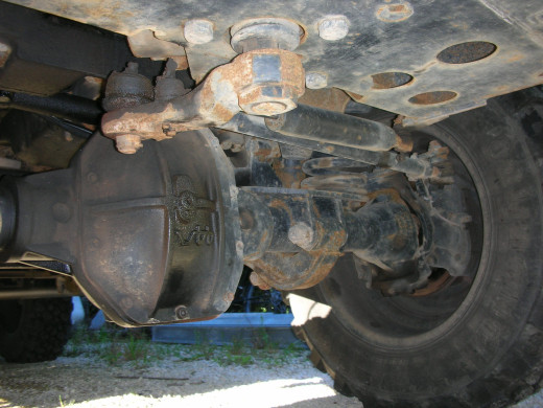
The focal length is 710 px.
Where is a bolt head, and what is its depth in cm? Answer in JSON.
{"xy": [267, 99], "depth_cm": 67.8}
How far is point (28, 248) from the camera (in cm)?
83.5
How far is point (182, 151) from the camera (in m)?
0.897
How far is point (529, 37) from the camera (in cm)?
74.4
